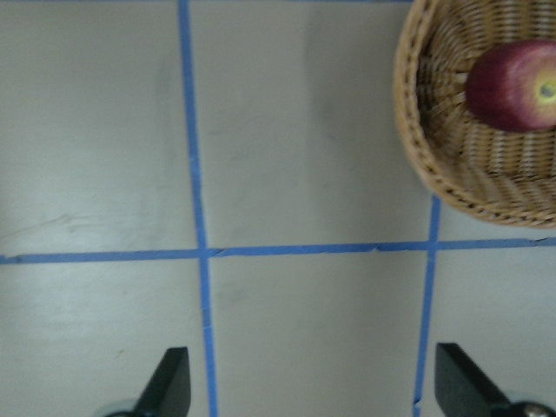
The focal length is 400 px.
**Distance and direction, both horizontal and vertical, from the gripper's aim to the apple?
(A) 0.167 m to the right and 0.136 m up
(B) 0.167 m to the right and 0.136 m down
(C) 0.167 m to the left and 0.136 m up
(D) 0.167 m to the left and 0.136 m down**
A

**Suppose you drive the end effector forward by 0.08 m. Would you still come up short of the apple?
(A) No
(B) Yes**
B

